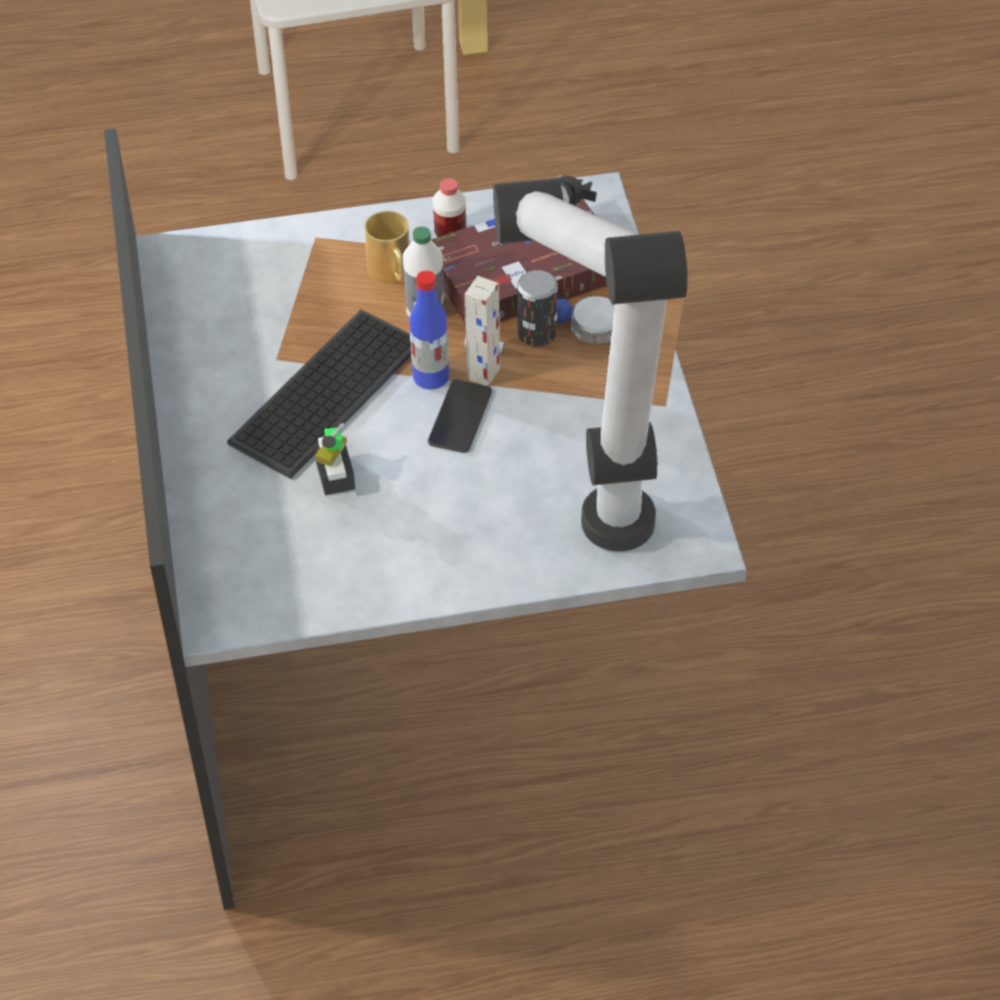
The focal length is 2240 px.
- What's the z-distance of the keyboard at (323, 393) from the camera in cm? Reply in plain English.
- Roughly 366 cm from the viewpoint.
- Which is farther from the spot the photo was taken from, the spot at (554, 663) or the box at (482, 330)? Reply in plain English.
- The spot at (554, 663), I'd say.
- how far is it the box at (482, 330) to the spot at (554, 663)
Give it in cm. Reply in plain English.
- They're about 88 cm apart.
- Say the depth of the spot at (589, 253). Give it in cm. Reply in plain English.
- I'd estimate 301 cm.
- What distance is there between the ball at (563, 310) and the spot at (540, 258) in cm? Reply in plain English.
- That's roughly 11 cm.
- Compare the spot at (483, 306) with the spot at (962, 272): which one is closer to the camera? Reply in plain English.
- The spot at (483, 306), by the look of it.
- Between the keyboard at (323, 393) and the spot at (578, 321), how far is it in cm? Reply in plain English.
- approx 44 cm
